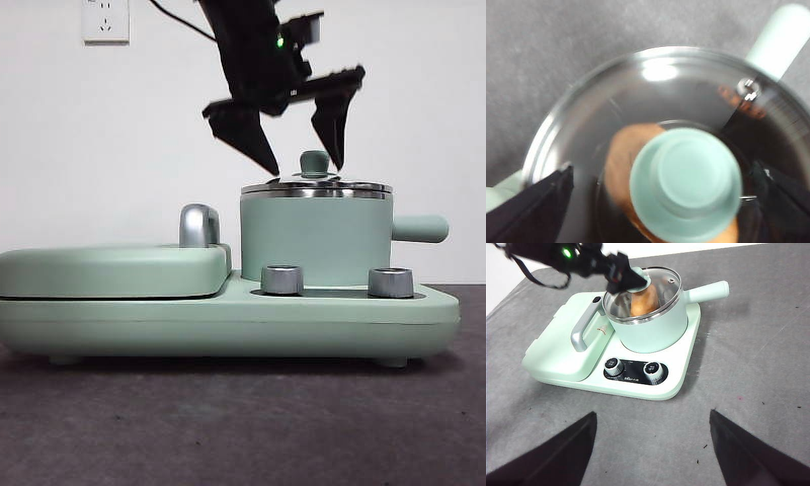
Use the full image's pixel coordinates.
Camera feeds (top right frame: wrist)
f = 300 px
Depth reading at the knob at (685, 184) (cm)? No need to be exact. -> It's about 11 centimetres away.
